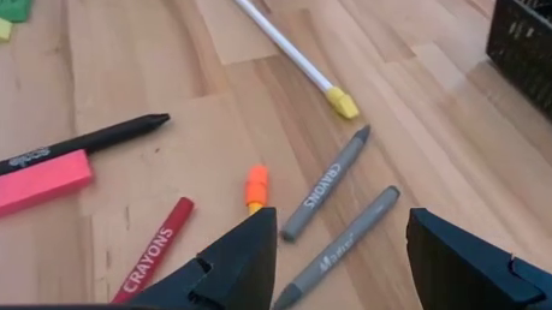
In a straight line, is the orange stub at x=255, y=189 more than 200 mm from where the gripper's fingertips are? No.
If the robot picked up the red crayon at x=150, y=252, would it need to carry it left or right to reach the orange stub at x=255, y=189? right
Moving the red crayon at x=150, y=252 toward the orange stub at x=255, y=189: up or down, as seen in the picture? up
